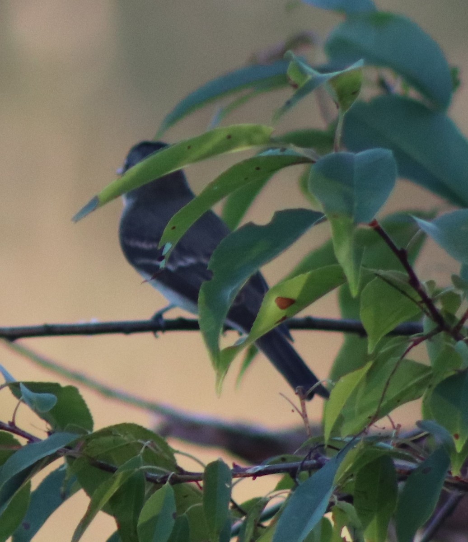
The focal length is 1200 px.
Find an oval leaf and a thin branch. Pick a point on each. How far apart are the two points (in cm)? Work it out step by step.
Oval leaf: pixel (354, 183), depth ≈ 49.7 cm
Thin branch: pixel (414, 281), depth ≈ 53.1 cm
Difference across the image ≈ 5.1 cm
Depth difference = 53.1 - 49.7 = 3.4 cm
Distance = sqrt(difference across the image^2 + depth difference^2) = sqrt(5.1^2 + 3.4^2) = 6.1 cm
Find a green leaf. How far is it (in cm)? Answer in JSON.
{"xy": [181, 160], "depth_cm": 52.6}
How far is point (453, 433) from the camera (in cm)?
53.4
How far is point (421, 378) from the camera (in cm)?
56.3
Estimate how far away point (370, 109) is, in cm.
78.5
